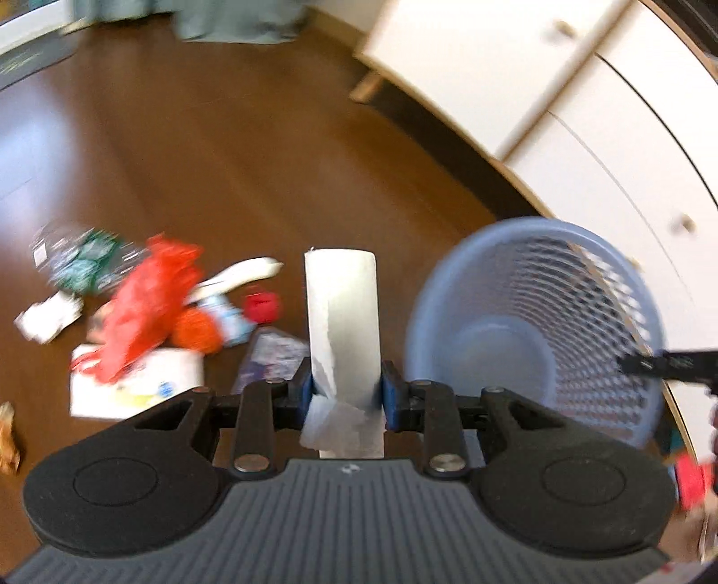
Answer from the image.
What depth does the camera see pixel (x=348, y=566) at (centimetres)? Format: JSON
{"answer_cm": 3.7}
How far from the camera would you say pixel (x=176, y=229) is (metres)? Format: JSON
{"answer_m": 0.397}
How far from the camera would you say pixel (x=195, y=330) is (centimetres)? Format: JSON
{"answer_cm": 32.0}
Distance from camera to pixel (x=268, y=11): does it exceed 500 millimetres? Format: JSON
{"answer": true}
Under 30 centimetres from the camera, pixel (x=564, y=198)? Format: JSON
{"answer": false}
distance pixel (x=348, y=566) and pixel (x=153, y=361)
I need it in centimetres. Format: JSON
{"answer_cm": 32.0}
